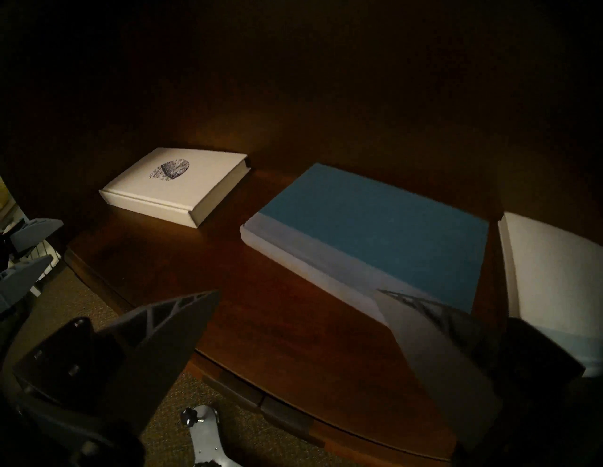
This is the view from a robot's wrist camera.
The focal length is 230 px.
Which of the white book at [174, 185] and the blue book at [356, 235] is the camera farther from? the white book
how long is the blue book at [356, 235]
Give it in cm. 24.1 cm
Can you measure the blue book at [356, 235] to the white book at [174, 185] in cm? 28.7 cm
